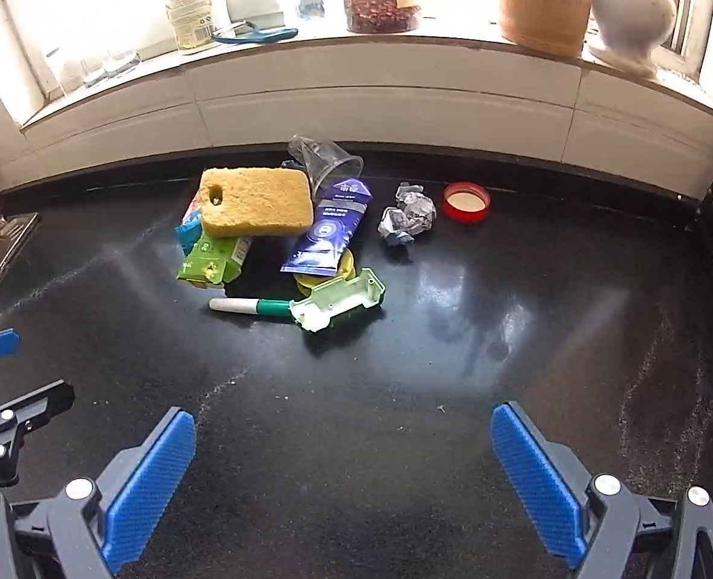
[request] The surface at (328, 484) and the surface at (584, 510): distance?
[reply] ~21.6 cm
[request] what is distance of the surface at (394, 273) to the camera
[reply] ~34.8 cm
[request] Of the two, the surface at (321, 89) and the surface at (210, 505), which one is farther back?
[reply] the surface at (321, 89)
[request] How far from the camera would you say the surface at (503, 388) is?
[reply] ~27.1 cm
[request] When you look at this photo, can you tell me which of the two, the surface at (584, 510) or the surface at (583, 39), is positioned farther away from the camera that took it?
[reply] the surface at (583, 39)
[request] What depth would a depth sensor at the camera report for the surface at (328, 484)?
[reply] ~24.1 cm
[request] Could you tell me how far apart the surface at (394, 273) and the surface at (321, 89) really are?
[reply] ~22.3 cm
